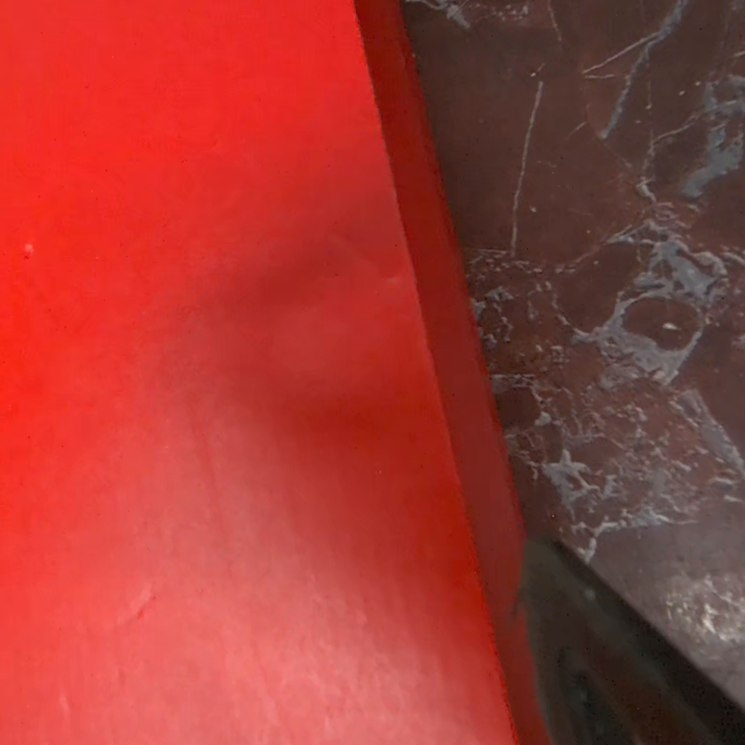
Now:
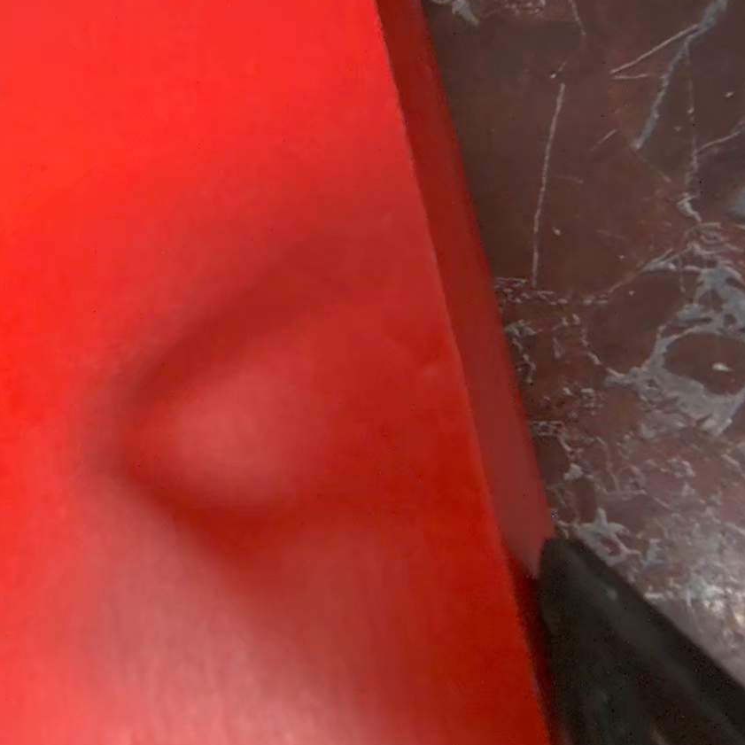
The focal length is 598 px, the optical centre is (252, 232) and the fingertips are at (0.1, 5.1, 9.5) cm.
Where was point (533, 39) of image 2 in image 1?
[516, 42]
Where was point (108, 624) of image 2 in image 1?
[131, 499]
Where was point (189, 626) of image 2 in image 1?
[198, 496]
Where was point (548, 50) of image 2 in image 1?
[529, 53]
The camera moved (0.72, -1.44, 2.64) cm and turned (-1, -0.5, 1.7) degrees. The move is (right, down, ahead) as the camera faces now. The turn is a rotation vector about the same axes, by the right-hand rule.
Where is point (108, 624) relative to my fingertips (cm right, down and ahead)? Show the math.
Same point in image 1: (131, 499)
Lens distortion: small
Corrected for the turn = (131, 499) rotated by (1, 0.5, -1.7) degrees = (145, 489)
Parallax in y = 489 - 624 = -135 px
Pixels from centre = 489 - 232 = 257 px
Depth = (focal length * move down - pixels from centre * move ahead) / parallax = (598 * (-1.44) - 257 * 2.64) / (-135) = (-861.12 - 678.48) / (-135) = -1539.6 / (-135) = 11.4 cm
Right of the camera: about -2.8 cm
Down from the camera: about 7.0 cm
From the fingertips = (right, down, depth) - fingertips = (-2.8, 7.0, 11.4) - (0.1, 5.1, 9.5) = (-2.9, 1.9, 1.9) cm
Would closing now pinch that exact spot? no
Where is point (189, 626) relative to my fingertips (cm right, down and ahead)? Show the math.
Same point in image 1: (198, 496)
Lens distortion: small
Corrected for the turn = (198, 496) rotated by (1, 0.5, -1.7) degrees = (211, 485)
Parallax in y = 485 - 626 = -141 px
Pixels from centre = 485 - 232 = 253 px
Depth = (focal length * move down - pixels from centre * move ahead) / parallax = (598 * (-1.44) - 253 * 2.64) / (-141) = (-861.12 - 667.92) / (-141) = -1529.04 / (-141) = 10.8 cm
Right of the camera: about -1.2 cm
Down from the camera: about 6.6 cm
From the fingertips = (right, down, depth) - fingertips = (-1.2, 6.6, 10.8) - (0.1, 5.1, 9.5) = (-1.3, 1.5, 1.3) cm
Would closing now pinch that exact spot? no
